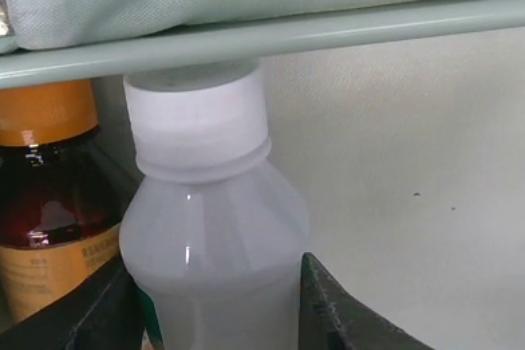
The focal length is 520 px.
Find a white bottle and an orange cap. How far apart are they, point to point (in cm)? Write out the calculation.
White bottle: pixel (214, 228), depth ≈ 11.3 cm
Orange cap: pixel (35, 114), depth ≈ 13.1 cm
Difference in the image plane ≈ 5.4 cm
Depth difference = 13.1 − 11.3 = 1.8 cm
Distance = √(difference in the image plane² + depth difference²) = √(5.4² + 1.8²) = 5.7 cm
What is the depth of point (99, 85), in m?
0.162
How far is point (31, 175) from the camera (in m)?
0.137
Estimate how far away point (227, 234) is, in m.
0.114
